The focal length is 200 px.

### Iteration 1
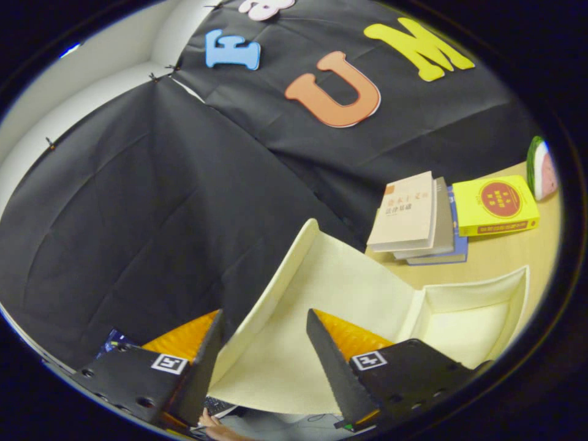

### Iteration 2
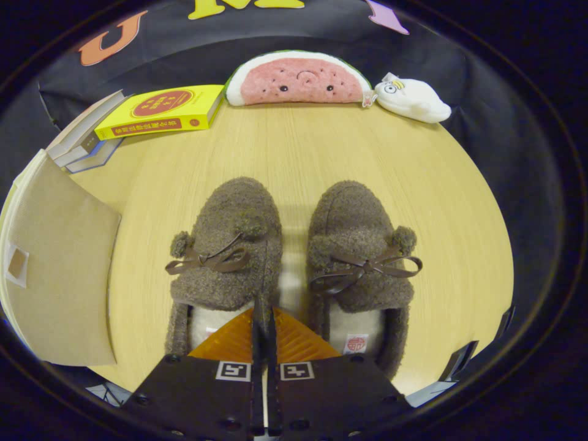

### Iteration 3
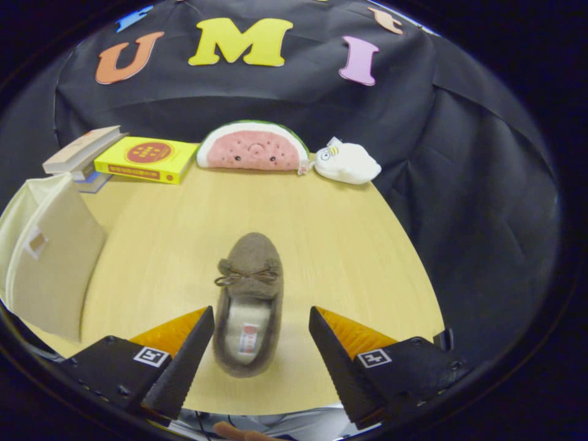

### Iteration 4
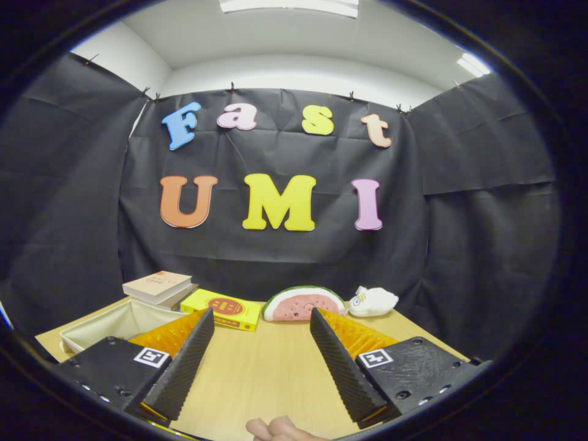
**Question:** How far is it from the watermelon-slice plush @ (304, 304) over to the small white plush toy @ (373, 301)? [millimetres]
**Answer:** 262

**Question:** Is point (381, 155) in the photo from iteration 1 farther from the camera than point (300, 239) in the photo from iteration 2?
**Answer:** yes

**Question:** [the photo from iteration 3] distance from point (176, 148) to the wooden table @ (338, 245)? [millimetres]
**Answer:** 525

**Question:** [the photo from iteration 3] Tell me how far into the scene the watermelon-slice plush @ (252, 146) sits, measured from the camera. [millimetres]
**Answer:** 463

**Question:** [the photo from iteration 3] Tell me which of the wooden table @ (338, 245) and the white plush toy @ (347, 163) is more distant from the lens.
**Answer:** white plush toy

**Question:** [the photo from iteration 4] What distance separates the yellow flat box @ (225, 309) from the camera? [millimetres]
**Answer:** 576

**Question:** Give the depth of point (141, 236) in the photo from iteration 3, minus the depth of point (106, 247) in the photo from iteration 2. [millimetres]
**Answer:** 116

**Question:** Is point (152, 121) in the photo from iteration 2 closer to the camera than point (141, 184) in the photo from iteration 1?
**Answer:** yes

